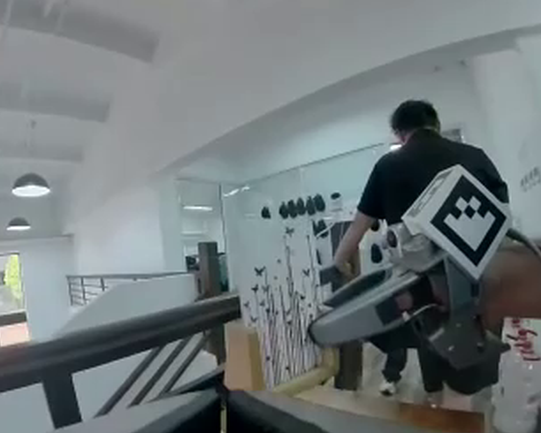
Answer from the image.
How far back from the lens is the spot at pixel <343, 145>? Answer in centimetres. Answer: 373 centimetres
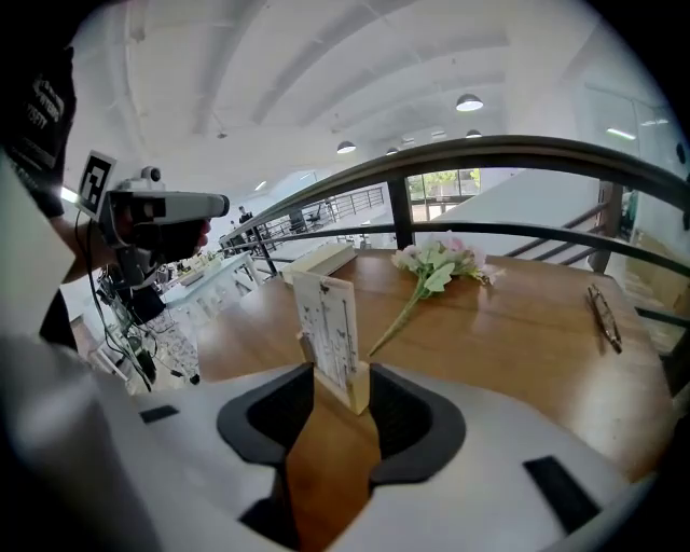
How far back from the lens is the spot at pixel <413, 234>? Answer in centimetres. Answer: 52 centimetres
